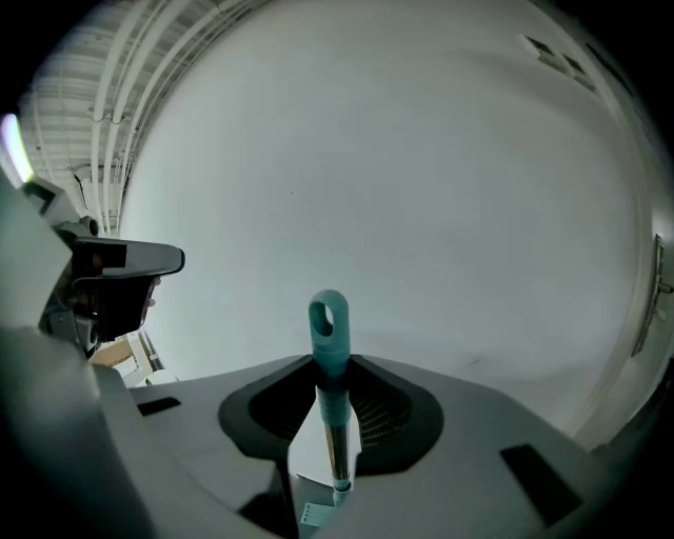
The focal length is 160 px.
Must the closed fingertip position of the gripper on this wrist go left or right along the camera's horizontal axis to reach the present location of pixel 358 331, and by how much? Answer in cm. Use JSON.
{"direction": "right", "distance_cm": 3.6}

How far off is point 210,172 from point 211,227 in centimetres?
12.7

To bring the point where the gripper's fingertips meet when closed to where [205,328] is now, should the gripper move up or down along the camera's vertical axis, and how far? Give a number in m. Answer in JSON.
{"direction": "down", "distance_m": 0.104}

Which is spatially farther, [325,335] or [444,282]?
[444,282]

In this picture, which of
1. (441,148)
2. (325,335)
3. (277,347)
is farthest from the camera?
(277,347)

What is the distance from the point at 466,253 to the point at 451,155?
0.381ft

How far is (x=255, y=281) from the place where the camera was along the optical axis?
0.821 ft

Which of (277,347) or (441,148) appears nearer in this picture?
(441,148)

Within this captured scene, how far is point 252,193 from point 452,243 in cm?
29.4

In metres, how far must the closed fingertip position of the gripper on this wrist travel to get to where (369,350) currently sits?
0.12

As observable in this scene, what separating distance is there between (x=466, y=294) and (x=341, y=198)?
190 mm

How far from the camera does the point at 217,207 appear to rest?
0.845ft

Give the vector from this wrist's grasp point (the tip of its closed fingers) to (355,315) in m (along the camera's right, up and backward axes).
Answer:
(0.031, -0.004, -0.097)

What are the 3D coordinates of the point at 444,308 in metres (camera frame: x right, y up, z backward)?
(0.129, -0.045, -0.167)

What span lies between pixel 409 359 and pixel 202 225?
0.46m

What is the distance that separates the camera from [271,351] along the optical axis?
270mm

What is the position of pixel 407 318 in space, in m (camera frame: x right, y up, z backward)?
(0.087, -0.058, -0.183)

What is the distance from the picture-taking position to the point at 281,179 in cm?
20.6

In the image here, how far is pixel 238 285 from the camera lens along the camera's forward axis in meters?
0.27

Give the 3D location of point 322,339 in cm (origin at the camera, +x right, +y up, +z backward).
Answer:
(-0.9, -4.4, -9.7)

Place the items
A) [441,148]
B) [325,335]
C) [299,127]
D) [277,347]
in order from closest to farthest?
[325,335] < [441,148] < [299,127] < [277,347]

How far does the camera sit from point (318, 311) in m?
0.10

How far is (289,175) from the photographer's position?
0.20m

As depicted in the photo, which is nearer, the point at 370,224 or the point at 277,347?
the point at 370,224

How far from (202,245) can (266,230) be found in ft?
0.67

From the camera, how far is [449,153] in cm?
13.6

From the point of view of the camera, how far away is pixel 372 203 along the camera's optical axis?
0.17 m
